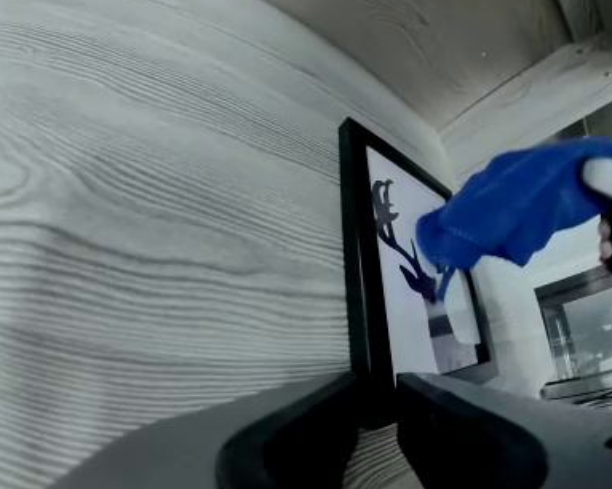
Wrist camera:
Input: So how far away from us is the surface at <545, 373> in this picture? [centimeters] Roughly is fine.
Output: 25
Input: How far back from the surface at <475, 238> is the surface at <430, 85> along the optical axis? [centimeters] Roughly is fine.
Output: 16
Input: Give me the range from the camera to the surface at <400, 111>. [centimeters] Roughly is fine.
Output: 30
